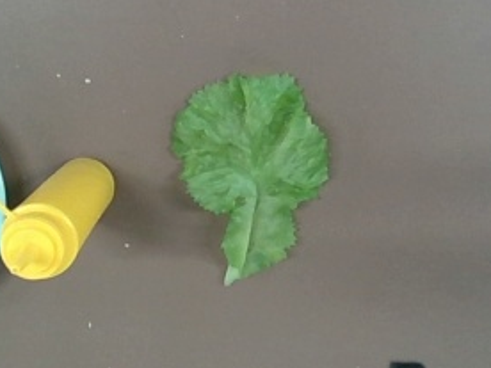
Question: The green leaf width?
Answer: 11.0cm

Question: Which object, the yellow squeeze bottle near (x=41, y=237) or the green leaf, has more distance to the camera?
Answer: The green leaf

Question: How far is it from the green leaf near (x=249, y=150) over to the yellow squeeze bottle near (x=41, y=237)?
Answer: 18.9cm

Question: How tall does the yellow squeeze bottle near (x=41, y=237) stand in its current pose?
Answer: 15.7cm

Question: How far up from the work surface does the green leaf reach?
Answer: 2.4cm

